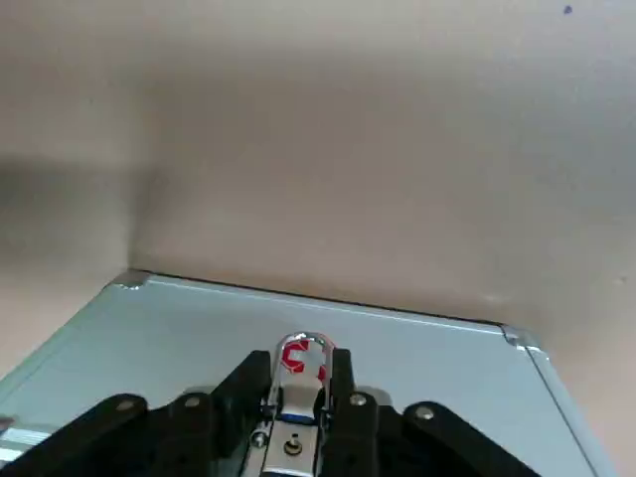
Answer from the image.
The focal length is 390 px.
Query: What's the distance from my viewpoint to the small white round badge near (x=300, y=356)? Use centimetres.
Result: roughly 17 centimetres
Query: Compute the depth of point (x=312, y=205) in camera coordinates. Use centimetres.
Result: roughly 21 centimetres
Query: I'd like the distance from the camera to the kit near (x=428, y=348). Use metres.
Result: roughly 0.19 metres
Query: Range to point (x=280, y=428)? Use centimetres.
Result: roughly 13 centimetres
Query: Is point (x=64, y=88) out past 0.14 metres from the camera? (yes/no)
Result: yes
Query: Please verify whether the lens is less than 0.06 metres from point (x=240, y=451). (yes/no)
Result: no
